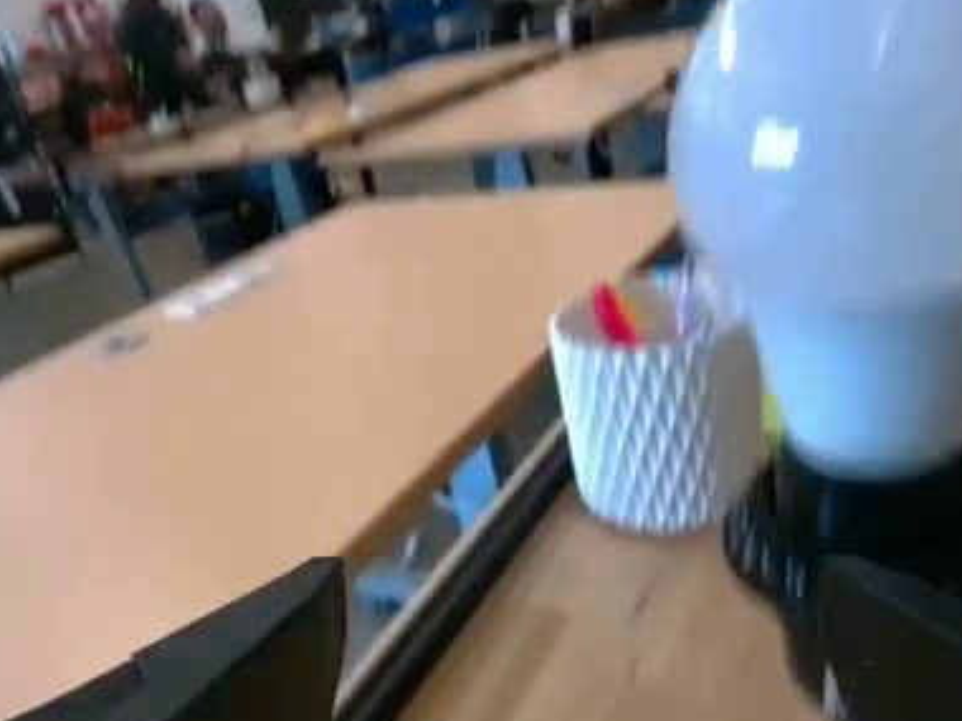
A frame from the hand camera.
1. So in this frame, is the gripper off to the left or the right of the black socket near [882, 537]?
left
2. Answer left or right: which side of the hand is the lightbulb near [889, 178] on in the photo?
right
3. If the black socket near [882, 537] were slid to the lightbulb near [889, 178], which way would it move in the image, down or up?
up
